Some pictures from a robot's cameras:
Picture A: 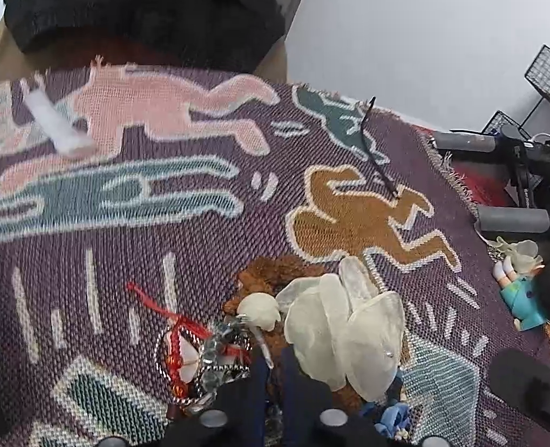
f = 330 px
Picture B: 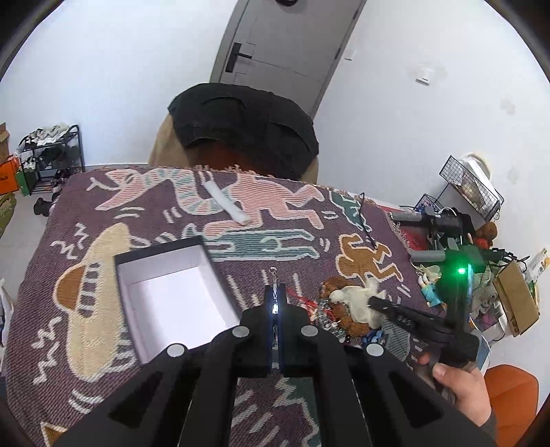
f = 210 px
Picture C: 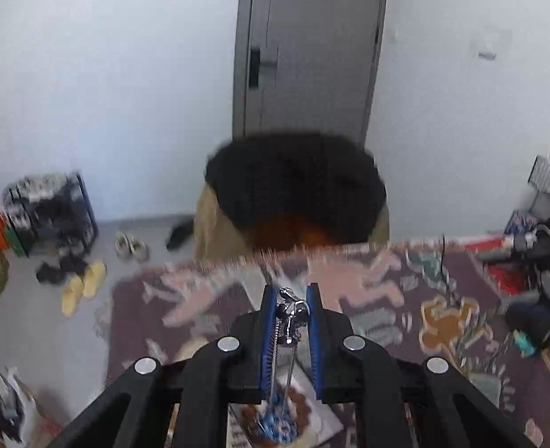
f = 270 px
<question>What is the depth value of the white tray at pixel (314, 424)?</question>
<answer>Roughly 28.2 cm</answer>
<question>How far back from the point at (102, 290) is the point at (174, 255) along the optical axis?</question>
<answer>Roughly 27.5 cm</answer>
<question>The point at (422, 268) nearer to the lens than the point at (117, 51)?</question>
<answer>Yes</answer>
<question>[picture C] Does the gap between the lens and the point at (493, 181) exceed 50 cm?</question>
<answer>Yes</answer>
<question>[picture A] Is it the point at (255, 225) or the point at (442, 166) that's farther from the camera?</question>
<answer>The point at (442, 166)</answer>
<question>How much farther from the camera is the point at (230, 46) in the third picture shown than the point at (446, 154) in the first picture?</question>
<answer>84.6 cm</answer>
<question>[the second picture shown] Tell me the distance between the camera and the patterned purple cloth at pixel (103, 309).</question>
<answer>Roughly 17.3 cm</answer>
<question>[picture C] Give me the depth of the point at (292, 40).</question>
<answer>Roughly 130.5 cm</answer>
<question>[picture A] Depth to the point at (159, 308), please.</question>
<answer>Roughly 16.8 cm</answer>
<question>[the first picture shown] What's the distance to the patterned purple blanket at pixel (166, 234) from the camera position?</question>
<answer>Roughly 20.3 cm</answer>
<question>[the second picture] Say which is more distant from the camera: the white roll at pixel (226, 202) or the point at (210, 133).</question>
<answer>The point at (210, 133)</answer>
